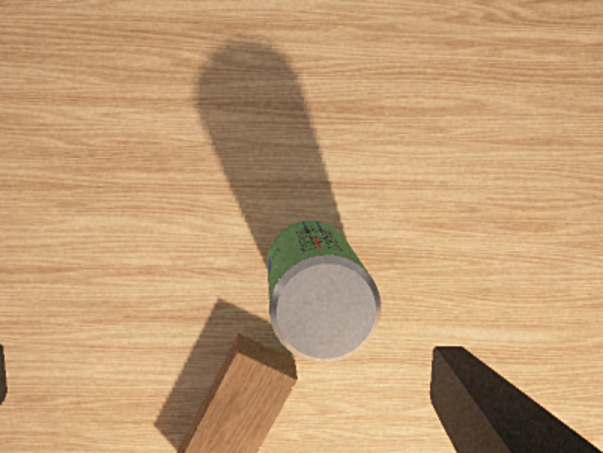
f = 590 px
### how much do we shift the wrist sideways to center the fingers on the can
Right by 4.0 cm.

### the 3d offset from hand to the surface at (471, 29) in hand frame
Right by 15.7 cm / up by 11.2 cm / forward by 32.9 cm.

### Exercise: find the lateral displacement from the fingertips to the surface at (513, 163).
Right by 19.6 cm.

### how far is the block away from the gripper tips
33.4 cm.

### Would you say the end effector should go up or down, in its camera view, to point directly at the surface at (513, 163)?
Up.

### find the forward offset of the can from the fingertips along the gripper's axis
20.2 cm.

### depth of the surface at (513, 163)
45.0 cm.

